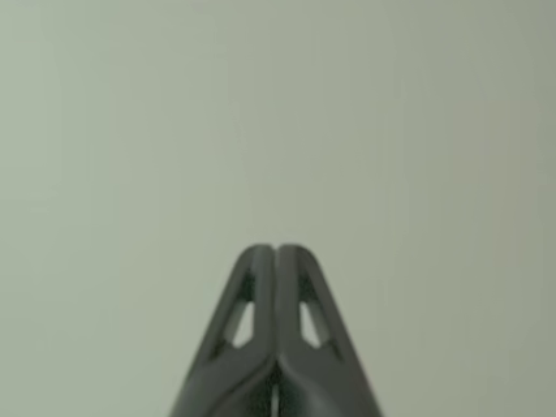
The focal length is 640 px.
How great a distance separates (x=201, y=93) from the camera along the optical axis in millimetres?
713

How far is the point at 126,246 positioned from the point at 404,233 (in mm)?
348

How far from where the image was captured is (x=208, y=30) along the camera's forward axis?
0.68m

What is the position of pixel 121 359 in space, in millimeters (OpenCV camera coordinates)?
(-220, 211, 884)

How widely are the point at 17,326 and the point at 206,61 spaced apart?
0.46 metres

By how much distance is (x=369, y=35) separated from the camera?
2.228ft

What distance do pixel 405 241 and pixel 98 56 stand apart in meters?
0.42

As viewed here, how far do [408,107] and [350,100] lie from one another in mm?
65

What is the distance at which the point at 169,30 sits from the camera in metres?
0.68

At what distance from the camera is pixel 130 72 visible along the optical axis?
2.311 ft

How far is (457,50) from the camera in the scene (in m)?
0.68

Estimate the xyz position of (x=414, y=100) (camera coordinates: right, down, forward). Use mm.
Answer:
(152, -120, 708)

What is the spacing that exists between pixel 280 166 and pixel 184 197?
12.4cm

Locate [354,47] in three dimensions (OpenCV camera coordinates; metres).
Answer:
(0.082, -0.173, 0.685)

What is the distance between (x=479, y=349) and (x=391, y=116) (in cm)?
36.1

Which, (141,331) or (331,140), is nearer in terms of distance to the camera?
(331,140)

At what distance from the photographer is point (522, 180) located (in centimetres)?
74.5

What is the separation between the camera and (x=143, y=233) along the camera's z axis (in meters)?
0.79

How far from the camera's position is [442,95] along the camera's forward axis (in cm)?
70.5
